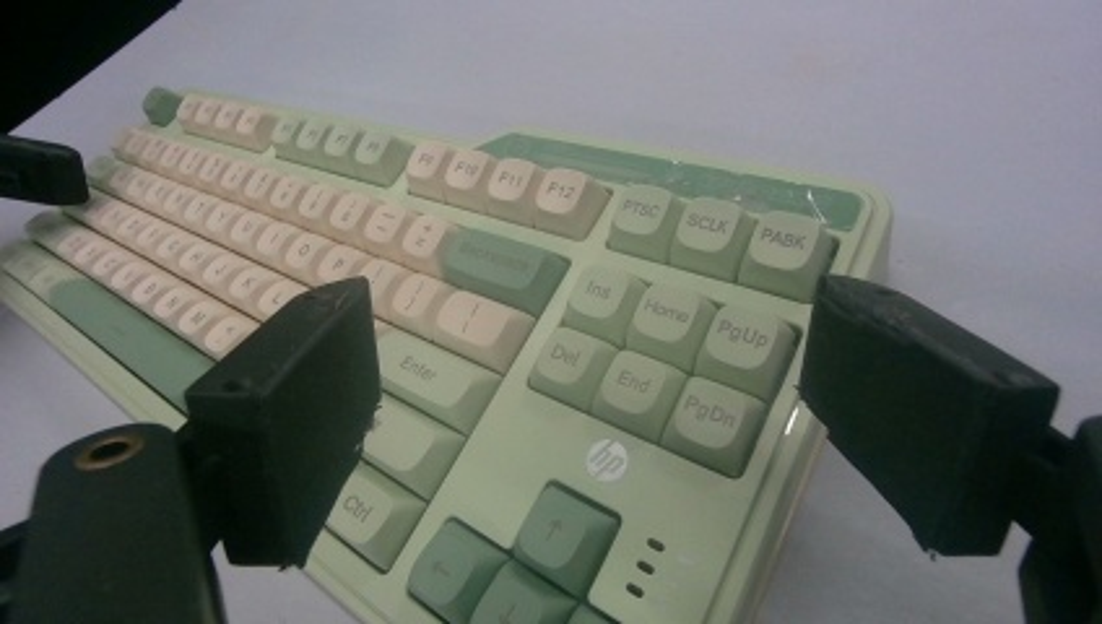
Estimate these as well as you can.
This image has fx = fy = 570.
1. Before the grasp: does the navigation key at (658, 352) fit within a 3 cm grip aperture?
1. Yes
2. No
1.
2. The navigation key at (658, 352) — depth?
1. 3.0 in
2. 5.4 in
2.
